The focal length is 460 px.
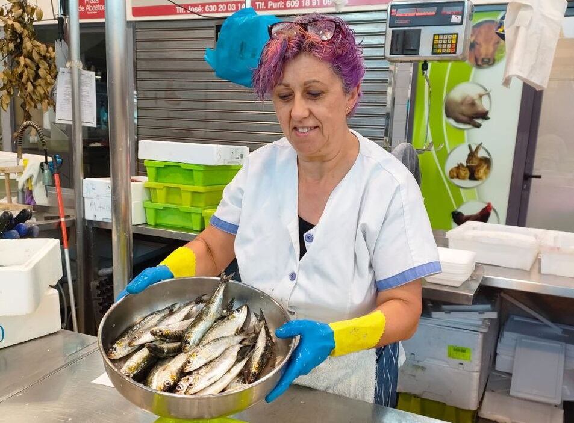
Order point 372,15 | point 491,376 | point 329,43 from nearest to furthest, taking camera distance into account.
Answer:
1. point 329,43
2. point 491,376
3. point 372,15

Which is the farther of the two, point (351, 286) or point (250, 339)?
point (351, 286)

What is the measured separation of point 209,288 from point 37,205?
8.57 feet

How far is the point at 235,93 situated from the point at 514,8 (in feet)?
9.71

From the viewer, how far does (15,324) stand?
154 centimetres

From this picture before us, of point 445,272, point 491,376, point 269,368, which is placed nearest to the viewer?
point 269,368

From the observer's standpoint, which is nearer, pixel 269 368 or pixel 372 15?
pixel 269 368

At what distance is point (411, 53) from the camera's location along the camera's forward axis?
9.45 feet

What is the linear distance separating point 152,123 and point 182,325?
4576mm

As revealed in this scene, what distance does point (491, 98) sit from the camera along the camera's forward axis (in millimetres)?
4098

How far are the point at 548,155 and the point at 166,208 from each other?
3.35 m

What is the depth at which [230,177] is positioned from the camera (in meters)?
3.28

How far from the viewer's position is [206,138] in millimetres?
5133

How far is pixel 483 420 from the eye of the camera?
8.63 ft

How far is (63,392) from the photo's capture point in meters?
1.31

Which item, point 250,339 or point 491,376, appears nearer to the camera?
point 250,339

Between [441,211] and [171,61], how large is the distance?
3.36 m

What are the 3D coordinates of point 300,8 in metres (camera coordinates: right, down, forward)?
(0.13, -1.92, 4.32)

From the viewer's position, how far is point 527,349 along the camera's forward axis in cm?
271

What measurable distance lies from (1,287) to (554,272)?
2.39 metres

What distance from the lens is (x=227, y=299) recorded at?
1.38 meters

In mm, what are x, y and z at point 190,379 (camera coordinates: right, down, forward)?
(-209, 363, 984)

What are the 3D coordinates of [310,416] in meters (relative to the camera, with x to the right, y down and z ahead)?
(0.06, 0.56, 1.25)
